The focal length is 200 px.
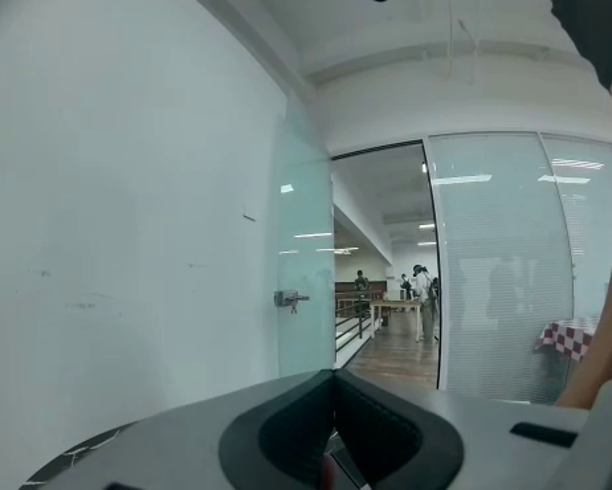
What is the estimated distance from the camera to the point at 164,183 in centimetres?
65.9

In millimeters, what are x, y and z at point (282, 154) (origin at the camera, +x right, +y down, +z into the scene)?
(-148, -557, 1209)

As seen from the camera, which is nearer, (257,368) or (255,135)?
(257,368)

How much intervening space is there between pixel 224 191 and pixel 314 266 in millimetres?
772

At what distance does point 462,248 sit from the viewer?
1220mm

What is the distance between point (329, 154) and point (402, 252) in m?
1.30

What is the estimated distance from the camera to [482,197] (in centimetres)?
119.9

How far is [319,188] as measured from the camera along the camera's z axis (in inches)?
63.65

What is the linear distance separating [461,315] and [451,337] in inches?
7.14

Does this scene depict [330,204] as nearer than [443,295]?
No

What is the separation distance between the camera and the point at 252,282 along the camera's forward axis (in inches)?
38.34

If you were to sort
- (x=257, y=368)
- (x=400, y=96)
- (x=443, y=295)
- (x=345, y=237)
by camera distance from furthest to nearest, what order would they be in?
(x=345, y=237) → (x=400, y=96) → (x=443, y=295) → (x=257, y=368)

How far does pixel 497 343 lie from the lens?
0.97 meters

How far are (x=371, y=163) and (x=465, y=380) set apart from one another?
215.6cm

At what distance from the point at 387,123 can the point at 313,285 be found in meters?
1.63

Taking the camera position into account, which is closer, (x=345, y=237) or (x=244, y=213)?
(x=244, y=213)

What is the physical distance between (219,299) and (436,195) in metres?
1.62

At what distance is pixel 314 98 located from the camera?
215.4 cm

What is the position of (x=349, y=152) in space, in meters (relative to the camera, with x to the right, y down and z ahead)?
(0.387, -0.883, 1.821)

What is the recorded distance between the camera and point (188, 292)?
70.0 centimetres

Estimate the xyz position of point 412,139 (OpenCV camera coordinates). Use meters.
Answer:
(0.899, -0.960, 1.543)

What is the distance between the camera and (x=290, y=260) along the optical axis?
1.19 metres

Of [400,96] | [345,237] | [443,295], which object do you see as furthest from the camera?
[345,237]
